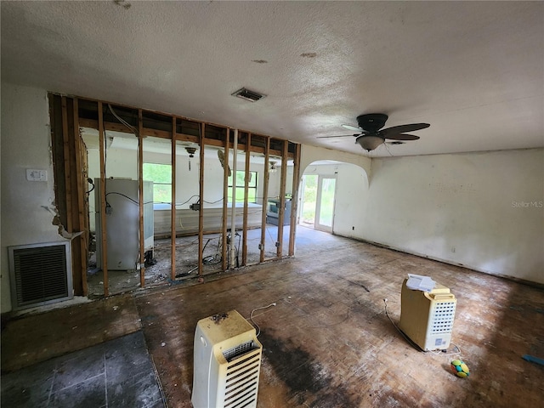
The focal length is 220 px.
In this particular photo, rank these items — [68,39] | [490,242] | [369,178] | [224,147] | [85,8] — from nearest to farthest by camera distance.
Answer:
[85,8] → [68,39] → [224,147] → [490,242] → [369,178]

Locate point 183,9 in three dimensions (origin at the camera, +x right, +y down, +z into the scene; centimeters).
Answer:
(-48, -104, 120)

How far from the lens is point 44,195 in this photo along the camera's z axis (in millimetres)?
2553

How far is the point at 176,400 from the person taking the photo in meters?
1.65

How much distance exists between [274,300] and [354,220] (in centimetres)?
464

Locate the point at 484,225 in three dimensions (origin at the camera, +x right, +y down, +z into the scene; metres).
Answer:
(4.41, 0.45, 4.63)

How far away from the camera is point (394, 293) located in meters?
3.49

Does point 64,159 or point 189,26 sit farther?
point 64,159

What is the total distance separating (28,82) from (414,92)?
3.76m

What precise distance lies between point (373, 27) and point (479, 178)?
5131 mm

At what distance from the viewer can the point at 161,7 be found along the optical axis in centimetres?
118

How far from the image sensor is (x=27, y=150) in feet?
8.01

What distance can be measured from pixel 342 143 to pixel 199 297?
386 centimetres

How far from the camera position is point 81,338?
223 centimetres

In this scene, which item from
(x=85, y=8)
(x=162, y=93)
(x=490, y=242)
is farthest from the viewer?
(x=490, y=242)

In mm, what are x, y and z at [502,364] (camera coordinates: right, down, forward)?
(2243, 1557, 2164)

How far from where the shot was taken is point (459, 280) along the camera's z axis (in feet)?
13.7

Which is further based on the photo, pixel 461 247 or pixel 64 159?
pixel 461 247

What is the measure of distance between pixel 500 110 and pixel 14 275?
18.2ft

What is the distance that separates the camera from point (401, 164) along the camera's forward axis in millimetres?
5883

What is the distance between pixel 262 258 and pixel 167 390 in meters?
2.90

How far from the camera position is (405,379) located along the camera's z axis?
1.95m

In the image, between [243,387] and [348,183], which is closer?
[243,387]
